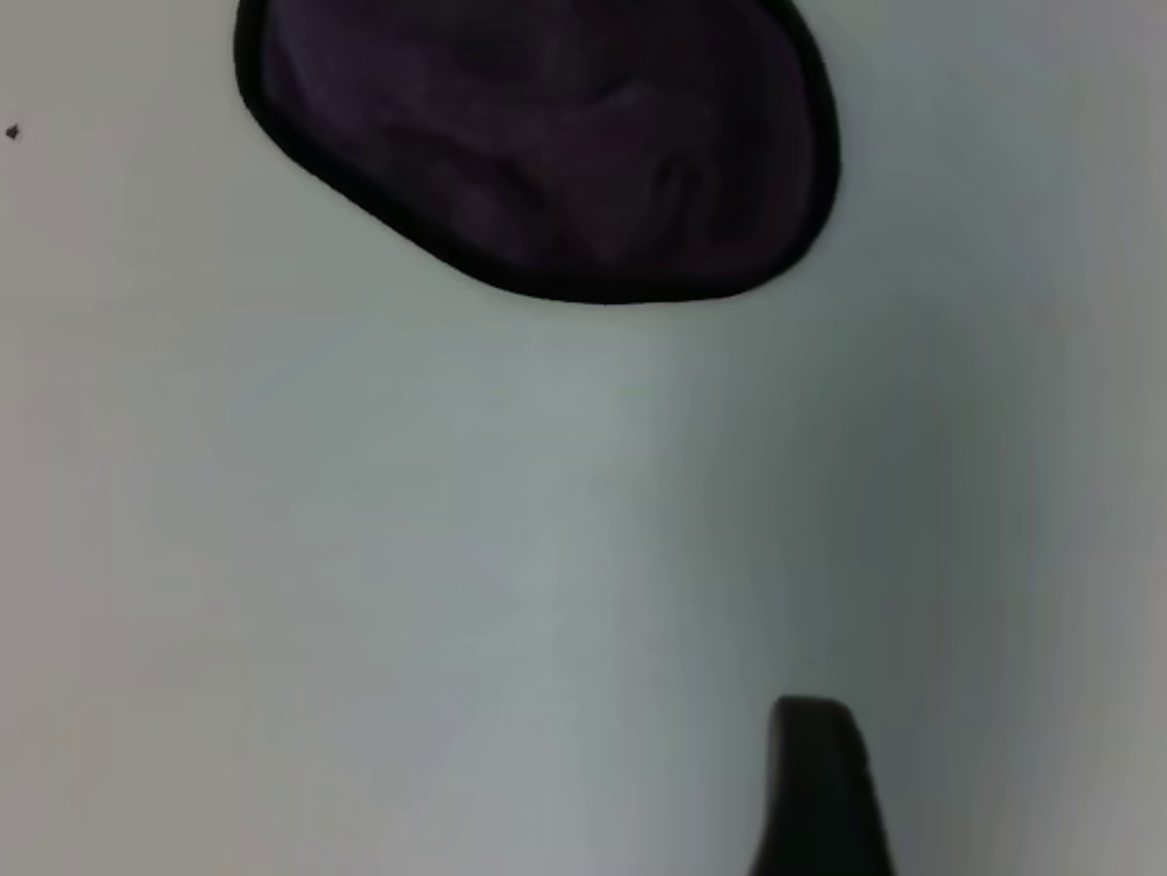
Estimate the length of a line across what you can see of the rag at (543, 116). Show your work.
True span ≈ 16.1 cm
Edge pixels: (255, 116), (834, 116)
Apparent span = 834 - 255 = 579 px
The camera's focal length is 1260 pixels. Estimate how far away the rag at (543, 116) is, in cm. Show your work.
Distance = focal length * true span / apparent span = 1260 * 16.1 / 579 = 35.0 cm
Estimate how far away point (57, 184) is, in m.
0.36
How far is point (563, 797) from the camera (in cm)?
35.8
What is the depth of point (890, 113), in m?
0.36
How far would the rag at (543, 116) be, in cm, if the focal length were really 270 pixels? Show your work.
Distance = focal length * true span / apparent span = 270 * 16.1 / 579 = 7.5 cm
